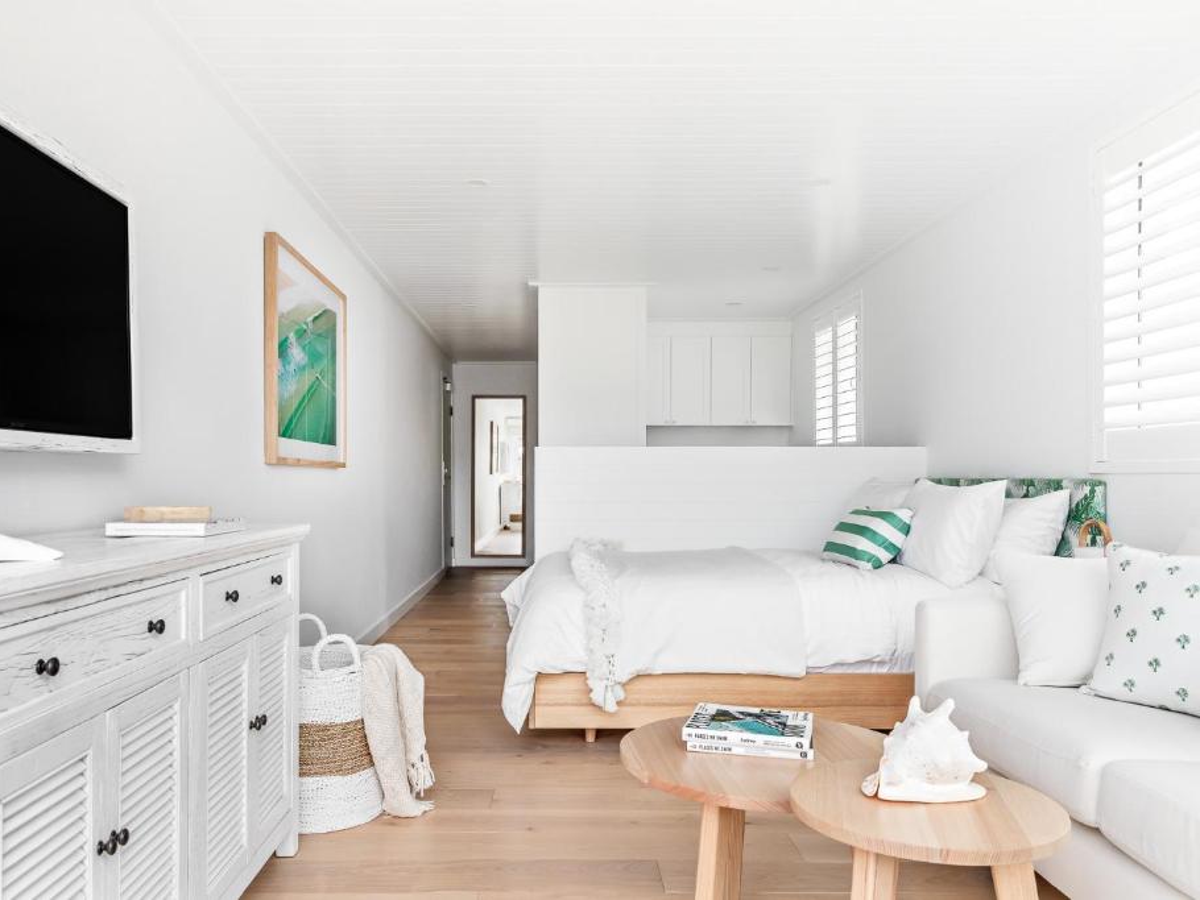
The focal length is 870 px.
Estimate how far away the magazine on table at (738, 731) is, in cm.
195.9
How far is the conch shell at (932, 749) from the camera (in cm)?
155.8
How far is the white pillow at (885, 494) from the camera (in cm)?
443.0
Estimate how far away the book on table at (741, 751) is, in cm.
192.3
